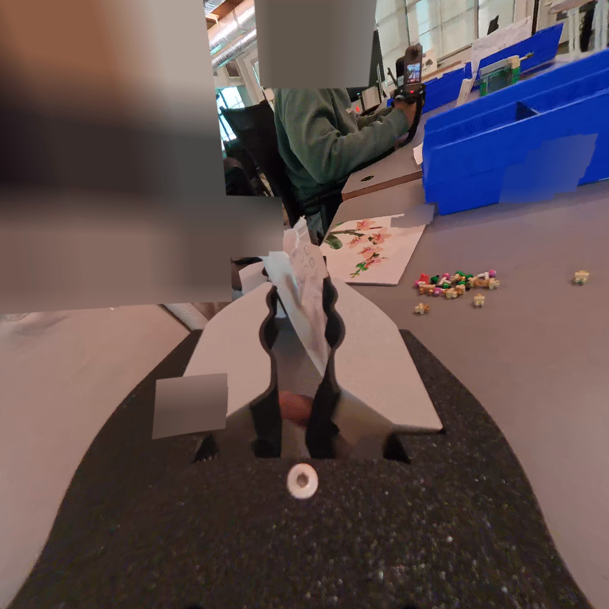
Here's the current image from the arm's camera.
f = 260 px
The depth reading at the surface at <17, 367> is 19.3 centimeters.
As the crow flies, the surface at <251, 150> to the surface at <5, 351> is 92.0 centimeters.
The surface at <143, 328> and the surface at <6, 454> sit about 12.7 centimeters from each other.
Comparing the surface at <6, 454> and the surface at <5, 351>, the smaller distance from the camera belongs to the surface at <6, 454>.
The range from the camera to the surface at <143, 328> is 26.8 centimeters.
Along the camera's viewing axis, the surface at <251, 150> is 90.6 centimeters out.
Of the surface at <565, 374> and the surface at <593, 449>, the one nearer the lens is the surface at <593, 449>.
